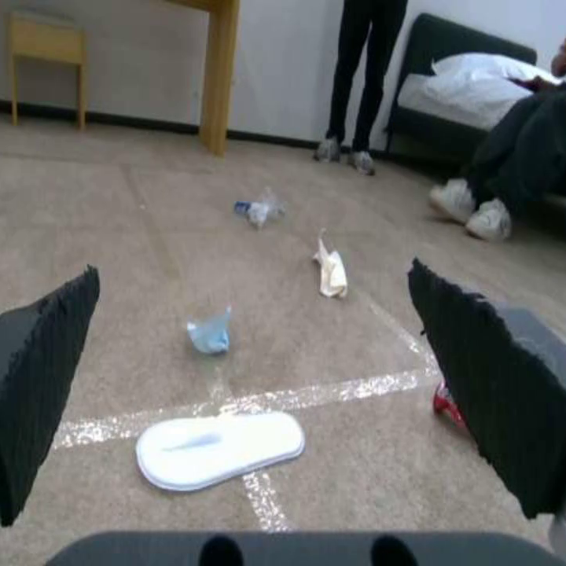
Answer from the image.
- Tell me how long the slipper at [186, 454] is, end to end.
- about 26.7 centimeters
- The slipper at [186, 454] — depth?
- about 57.1 centimeters
